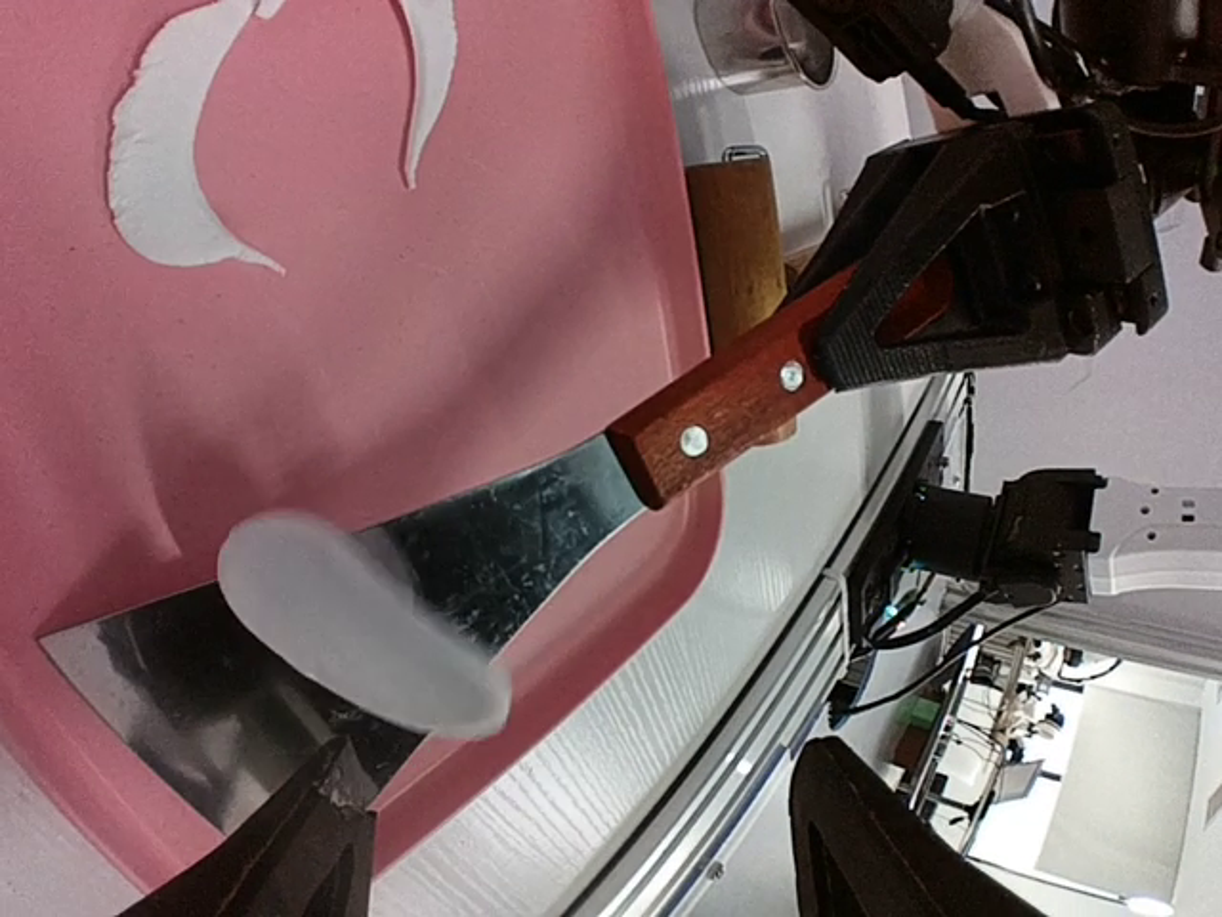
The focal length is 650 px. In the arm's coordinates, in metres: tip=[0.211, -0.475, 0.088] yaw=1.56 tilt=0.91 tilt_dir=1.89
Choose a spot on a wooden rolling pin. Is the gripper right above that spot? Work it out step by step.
Wooden rolling pin: at (732, 195)
Where the gripper would land: (344, 628)
Offset right in the picture ≈ 0.133 m
Offset up in the picture ≈ 0.113 m
Picture right, in the arm's axes = (cos(yaw), sin(yaw)) = (cos(1.56), sin(1.56)) = (0.011, 1.000)
Picture up, in the arm's axes = (-sin(yaw), cos(yaw)) = (-1.000, 0.011)
Move = offset right · picture right + offset up · picture up = 0.133 · (0.011, 1.000) + 0.113 · (-1.000, 0.011) = (-0.112, 0.134) m
Target = tip + move = (0.211, -0.475) + (-0.112, 0.134) = (0.099, -0.341) m
Distance to move = √((-0.112)² + 0.134²) = 0.175 m
Lined up (within 0.02 m)? 0.175 ≥ 0.02, so no
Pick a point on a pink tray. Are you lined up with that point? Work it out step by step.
Pink tray: at (455, 325)
Where the gripper would land: (344, 628)
Offset right in the picture ≈ 0.035 m
Offset up in the picture ≈ 0.069 m
Picture right, in the arm's axes = (cos(yaw), sin(yaw)) = (cos(1.56), sin(1.56)) = (0.011, 1.000)
Picture up, in the arm's axes = (-sin(yaw), cos(yaw)) = (-1.000, 0.011)
Move = offset right · picture right + offset up · picture up = 0.035 · (0.011, 1.000) + 0.069 · (-1.000, 0.011) = (-0.069, 0.036) m
Target = tip + move = (0.211, -0.475) + (-0.069, 0.036) = (0.142, -0.439) m
Distance to move = √((-0.069)² + 0.036²) = 0.078 m
Lined up (within 0.02 m)? 0.078 ≥ 0.02, so no
